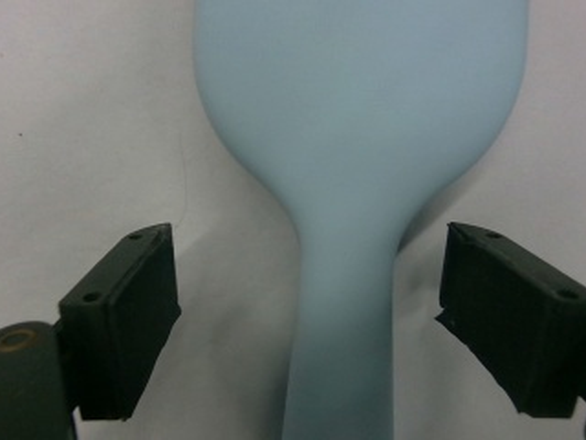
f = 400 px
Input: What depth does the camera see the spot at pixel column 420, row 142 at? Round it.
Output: About 8 centimetres.
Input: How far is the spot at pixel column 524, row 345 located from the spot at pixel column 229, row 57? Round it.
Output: About 8 centimetres.
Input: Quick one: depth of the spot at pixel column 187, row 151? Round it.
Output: About 12 centimetres.
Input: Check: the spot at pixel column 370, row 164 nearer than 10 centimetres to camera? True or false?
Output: True.
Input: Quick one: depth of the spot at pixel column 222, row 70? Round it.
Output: About 8 centimetres.
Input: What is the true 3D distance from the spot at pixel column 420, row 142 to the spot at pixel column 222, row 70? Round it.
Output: About 4 centimetres.
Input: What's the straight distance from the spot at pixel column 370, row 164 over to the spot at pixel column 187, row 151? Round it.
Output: About 6 centimetres.
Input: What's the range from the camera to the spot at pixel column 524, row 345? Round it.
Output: About 7 centimetres.
